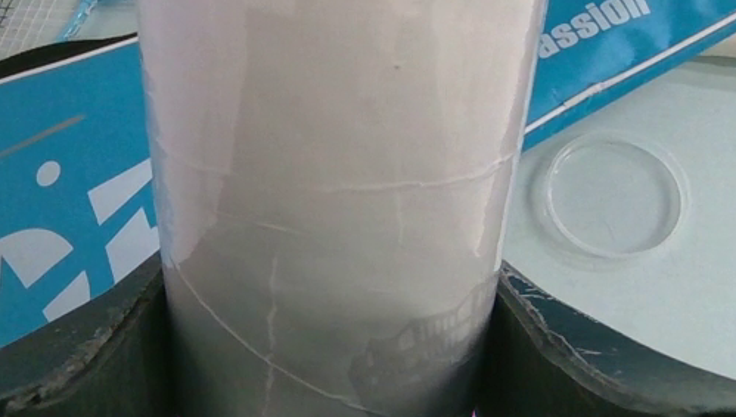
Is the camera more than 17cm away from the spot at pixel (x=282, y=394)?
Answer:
No
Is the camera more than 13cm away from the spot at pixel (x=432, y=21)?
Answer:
No
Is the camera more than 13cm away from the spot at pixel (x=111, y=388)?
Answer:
No
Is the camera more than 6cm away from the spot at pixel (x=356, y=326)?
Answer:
Yes
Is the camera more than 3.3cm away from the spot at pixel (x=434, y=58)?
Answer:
Yes
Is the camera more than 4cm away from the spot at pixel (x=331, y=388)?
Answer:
Yes
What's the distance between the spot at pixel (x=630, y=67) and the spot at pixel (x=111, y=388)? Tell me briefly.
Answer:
My estimate is 28.1cm.
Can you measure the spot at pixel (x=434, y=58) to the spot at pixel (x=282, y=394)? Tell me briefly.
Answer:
My estimate is 5.6cm.
